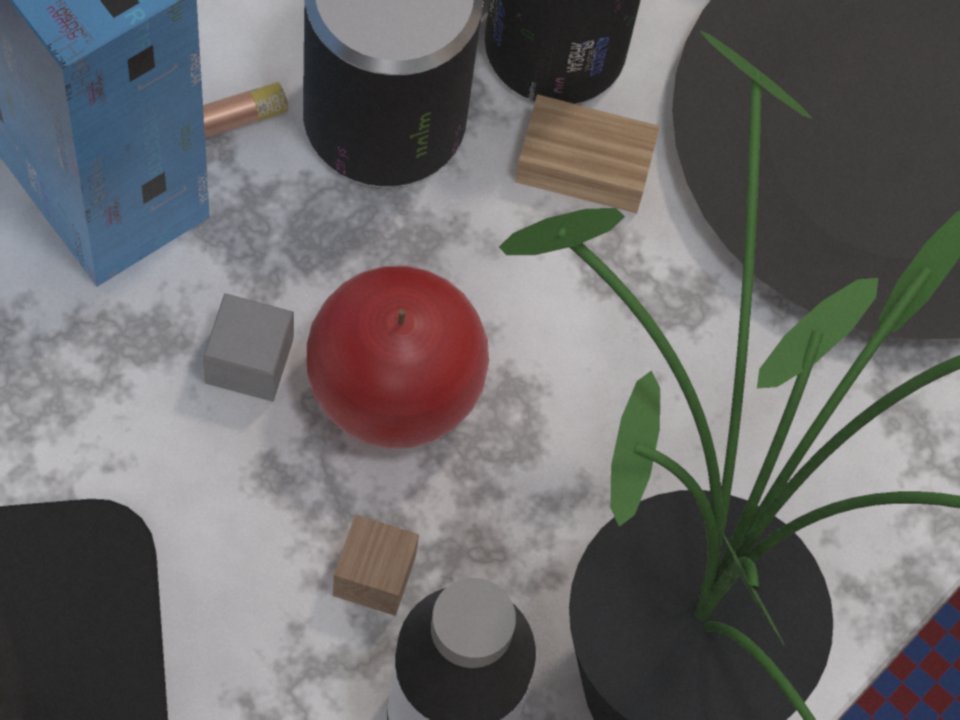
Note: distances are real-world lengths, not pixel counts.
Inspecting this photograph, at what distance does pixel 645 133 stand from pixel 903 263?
0.129 m

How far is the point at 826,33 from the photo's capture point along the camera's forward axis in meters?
1.182

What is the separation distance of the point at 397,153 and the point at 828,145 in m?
0.202

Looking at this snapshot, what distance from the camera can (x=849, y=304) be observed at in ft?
2.795

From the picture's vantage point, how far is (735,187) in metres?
1.138

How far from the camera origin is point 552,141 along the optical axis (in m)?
1.130

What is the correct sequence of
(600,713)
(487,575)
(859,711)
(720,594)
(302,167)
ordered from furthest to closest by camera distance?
(859,711) → (302,167) → (487,575) → (600,713) → (720,594)

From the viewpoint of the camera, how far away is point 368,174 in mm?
1125

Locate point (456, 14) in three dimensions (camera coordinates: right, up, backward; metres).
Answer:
(-0.010, 0.142, -1.050)

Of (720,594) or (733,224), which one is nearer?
(720,594)

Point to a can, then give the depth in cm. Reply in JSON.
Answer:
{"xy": [388, 85], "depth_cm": 105.0}

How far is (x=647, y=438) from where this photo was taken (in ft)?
2.807

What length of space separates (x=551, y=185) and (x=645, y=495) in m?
0.150

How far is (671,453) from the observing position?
3.606 feet

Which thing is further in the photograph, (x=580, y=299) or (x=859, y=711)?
(x=859, y=711)

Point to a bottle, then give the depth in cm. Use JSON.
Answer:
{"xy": [462, 656], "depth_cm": 91.2}

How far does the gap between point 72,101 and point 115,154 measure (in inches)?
2.40

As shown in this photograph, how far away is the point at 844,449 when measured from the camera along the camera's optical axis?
110.6 centimetres

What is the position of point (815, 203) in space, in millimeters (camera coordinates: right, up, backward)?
(151, 70, -1147)
